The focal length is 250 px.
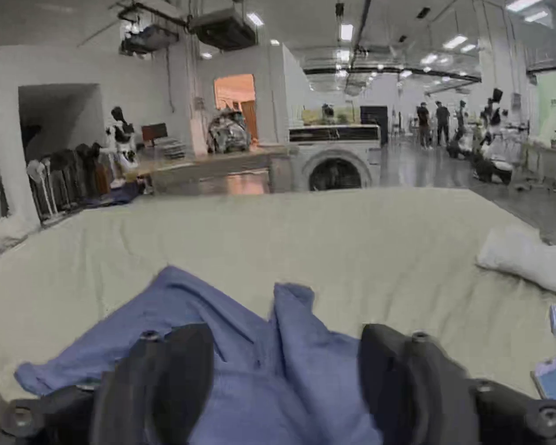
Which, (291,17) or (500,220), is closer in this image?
(500,220)

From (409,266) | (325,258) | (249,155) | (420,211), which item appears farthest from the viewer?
(249,155)

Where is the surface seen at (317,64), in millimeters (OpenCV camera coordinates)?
(1219, -4878, 6733)

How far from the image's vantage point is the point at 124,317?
41.9cm

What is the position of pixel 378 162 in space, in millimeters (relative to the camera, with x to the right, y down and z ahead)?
(643, -384, 1503)

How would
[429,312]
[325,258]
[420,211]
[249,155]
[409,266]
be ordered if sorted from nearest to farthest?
[429,312] < [409,266] < [325,258] < [420,211] < [249,155]

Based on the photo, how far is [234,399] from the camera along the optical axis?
27.5 centimetres

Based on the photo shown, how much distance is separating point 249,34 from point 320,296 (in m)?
6.738

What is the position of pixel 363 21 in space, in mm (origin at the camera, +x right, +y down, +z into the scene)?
(2220, -5257, 4956)

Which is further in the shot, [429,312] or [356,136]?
[356,136]

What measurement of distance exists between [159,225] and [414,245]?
2.724ft

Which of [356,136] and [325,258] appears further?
[356,136]

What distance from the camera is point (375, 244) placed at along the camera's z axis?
0.606m

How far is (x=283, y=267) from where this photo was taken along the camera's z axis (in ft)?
1.839

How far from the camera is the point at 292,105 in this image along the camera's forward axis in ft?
21.082

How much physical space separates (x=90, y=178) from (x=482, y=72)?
9.370 metres

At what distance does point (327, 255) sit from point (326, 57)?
8.022 m

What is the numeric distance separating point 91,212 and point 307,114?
742.1 centimetres

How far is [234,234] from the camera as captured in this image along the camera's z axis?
29.62 inches

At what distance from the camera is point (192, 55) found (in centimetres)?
555.0

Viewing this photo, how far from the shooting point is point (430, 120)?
6337 mm

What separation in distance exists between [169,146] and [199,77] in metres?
2.298

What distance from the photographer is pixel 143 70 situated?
16.265ft
